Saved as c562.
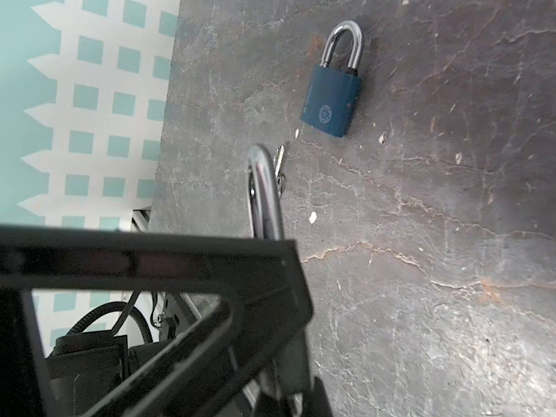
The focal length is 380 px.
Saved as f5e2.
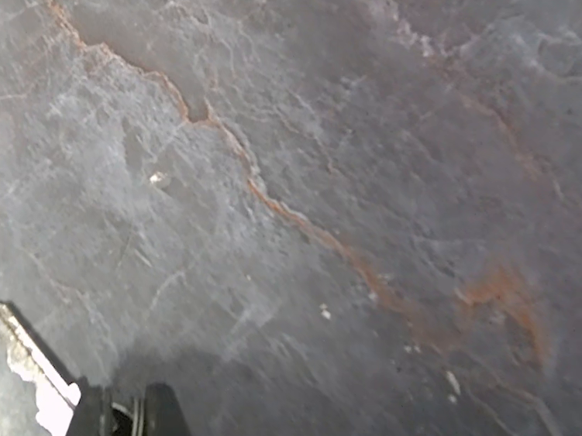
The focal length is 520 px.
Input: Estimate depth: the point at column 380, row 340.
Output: Approximately 117 mm
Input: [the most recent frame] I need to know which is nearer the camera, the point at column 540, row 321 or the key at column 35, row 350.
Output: The key at column 35, row 350
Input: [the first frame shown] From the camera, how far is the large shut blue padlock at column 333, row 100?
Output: Approximately 222 mm
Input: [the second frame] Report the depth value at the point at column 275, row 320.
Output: Approximately 113 mm
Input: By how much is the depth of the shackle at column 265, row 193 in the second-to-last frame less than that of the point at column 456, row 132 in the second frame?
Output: 44 mm
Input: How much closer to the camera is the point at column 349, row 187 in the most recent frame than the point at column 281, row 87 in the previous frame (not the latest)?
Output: 171 mm
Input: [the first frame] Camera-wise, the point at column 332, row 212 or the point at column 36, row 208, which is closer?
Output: The point at column 332, row 212
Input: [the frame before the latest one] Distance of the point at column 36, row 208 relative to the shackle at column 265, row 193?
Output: Approximately 581 mm
